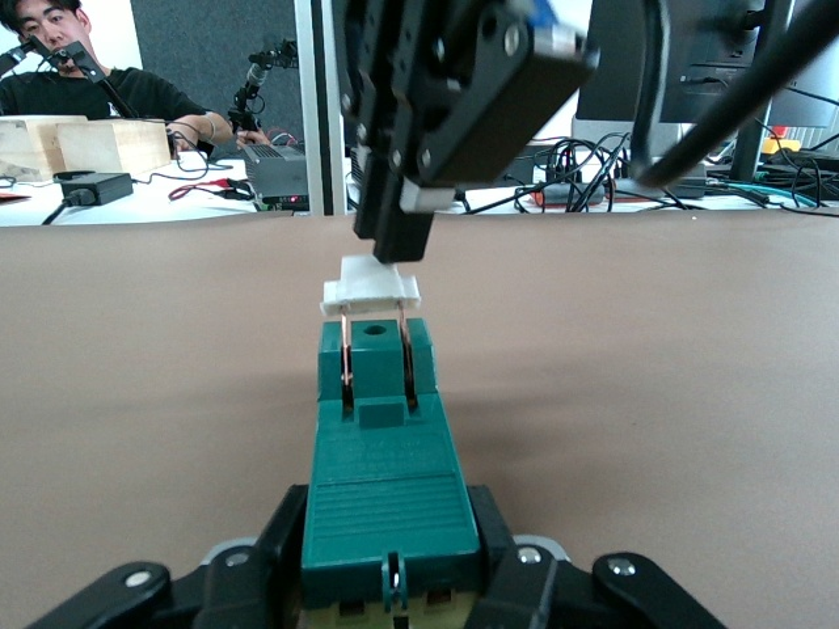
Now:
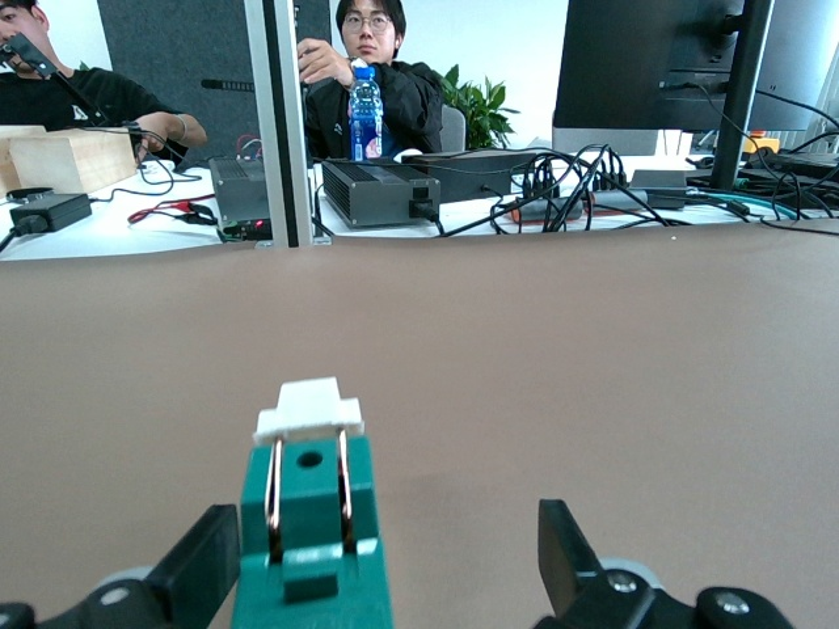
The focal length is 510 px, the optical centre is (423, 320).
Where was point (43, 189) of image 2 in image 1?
[87, 172]
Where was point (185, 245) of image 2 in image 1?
[227, 213]
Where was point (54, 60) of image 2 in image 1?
[95, 60]
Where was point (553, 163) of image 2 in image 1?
[576, 149]
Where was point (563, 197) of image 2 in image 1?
[584, 182]
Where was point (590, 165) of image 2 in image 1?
[612, 152]
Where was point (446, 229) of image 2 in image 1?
[472, 207]
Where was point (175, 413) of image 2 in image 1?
[232, 333]
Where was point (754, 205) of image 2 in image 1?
[774, 194]
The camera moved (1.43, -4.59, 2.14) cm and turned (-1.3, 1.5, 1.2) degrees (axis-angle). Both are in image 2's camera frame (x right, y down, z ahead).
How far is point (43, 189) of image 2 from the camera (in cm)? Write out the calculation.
Match in image 1: (87, 172)
Lens distortion: small
Without the rotation = (87, 172) rotated by (1.3, -1.5, -1.2) degrees = (62, 164)
Parallax in y = 164 − 189 = -25 px
Pixels from centre = 164 − 320 = -156 px
Depth = (focal length × move down − pixels from centre × move ahead) / parallax = (510 × (-4.59) − (-156) × 2.14) / (-25) = (-2340.9 − (-333.84)) / (-25) = -2007.06 / (-25) = 80.3 cm
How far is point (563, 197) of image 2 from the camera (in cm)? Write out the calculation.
Match in image 1: (584, 182)
Lens distortion: small
Without the rotation = (584, 182) rotated by (1.3, -1.5, -1.2) degrees = (567, 167)
Parallax in y = 167 − 197 = -30 px
Pixels from centre = 167 − 320 = -153 px
Depth = (focal length × move down − pixels from centre × move ahead) / parallax = (510 × (-4.59) − (-153) × 2.14) / (-30) = (-2340.9 − (-327.42)) / (-30) = -2013.48 / (-30) = 67.1 cm
